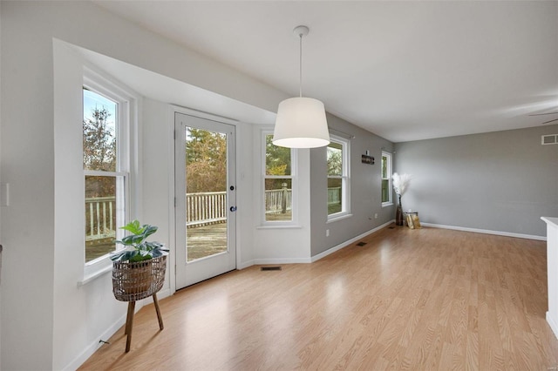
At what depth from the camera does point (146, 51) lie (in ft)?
6.15

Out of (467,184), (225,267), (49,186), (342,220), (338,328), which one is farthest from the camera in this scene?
(467,184)

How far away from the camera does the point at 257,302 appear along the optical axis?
8.19 ft

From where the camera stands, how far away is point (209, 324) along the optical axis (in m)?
2.12

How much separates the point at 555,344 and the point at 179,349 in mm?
2871

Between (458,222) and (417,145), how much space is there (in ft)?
7.47

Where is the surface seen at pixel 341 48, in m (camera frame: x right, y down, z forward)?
(0.56, -1.23, 2.12)

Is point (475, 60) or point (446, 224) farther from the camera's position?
point (446, 224)

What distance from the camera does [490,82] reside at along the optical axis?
2.85m

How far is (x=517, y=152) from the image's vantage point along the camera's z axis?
527cm

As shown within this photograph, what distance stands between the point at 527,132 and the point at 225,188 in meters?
6.53

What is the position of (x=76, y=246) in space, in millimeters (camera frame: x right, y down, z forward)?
(-1400, 425, 1639)

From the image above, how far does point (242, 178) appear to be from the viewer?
3428 millimetres

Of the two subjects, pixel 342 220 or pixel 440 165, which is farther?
pixel 440 165

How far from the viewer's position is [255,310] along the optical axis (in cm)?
234

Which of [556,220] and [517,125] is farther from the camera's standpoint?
[517,125]

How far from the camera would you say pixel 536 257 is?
389cm

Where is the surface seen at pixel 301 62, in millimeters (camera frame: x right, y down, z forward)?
(222, -1232, 2369)

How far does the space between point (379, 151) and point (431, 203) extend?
207 centimetres

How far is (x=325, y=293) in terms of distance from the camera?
2709 mm

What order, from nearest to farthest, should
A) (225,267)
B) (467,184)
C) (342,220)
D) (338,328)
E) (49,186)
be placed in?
(49,186) < (338,328) < (225,267) < (342,220) < (467,184)

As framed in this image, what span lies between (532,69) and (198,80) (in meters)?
3.43

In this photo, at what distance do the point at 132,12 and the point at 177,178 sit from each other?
1595mm
